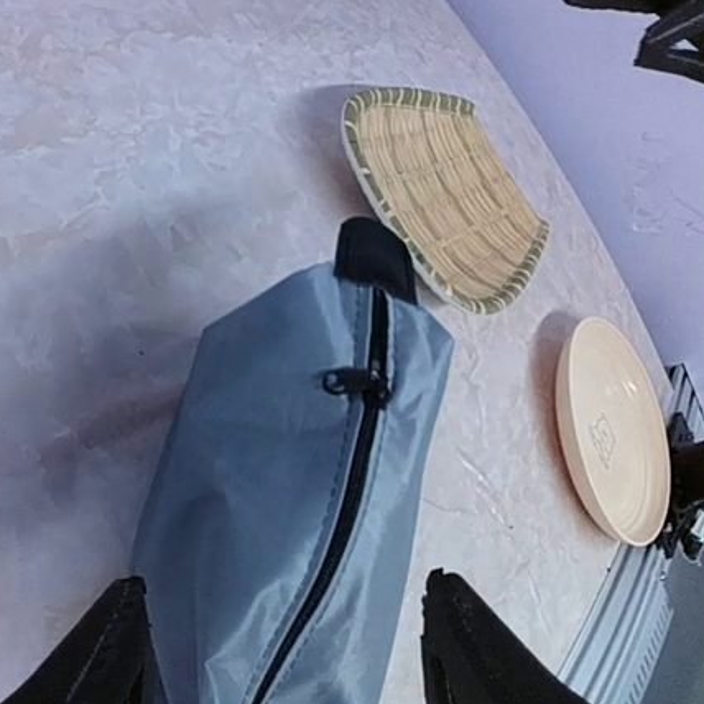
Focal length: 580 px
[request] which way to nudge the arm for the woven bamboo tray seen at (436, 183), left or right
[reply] right
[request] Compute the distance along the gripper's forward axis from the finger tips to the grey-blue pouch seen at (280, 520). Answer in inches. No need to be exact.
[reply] 2
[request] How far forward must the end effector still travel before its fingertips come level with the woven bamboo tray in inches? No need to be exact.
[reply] 14
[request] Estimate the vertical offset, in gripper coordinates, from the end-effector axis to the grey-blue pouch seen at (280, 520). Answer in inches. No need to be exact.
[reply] 1 down
